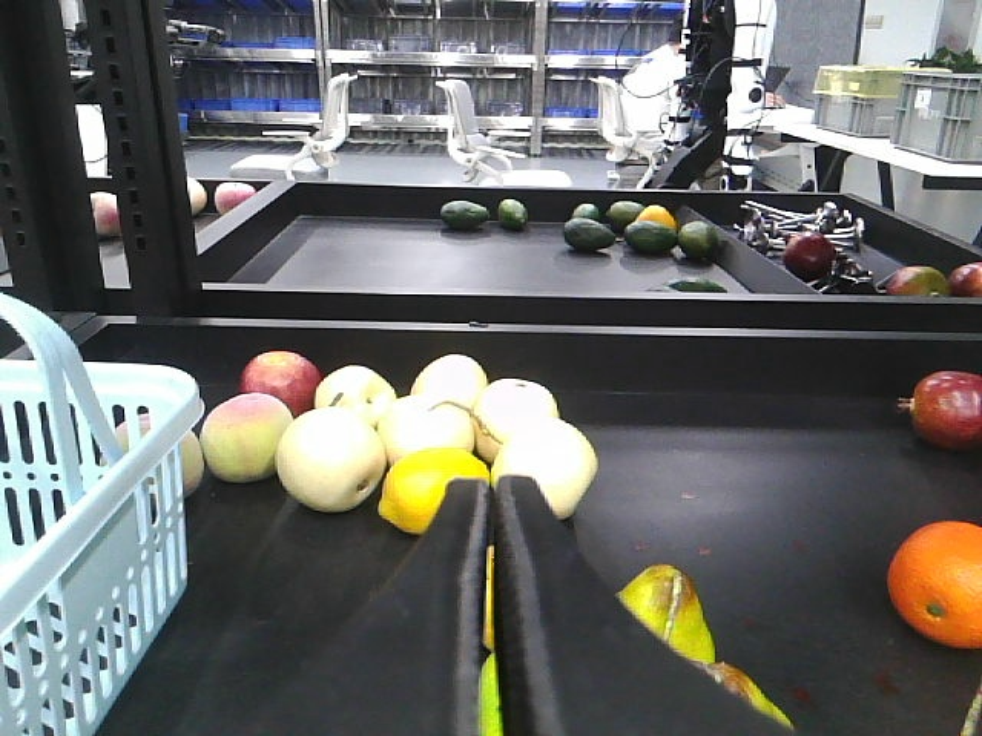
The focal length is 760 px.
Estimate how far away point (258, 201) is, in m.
1.35
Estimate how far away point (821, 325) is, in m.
0.91
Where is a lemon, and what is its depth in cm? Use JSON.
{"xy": [415, 489], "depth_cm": 56.1}
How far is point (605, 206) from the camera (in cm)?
154.8
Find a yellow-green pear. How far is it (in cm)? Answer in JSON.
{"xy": [660, 597], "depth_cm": 41.0}
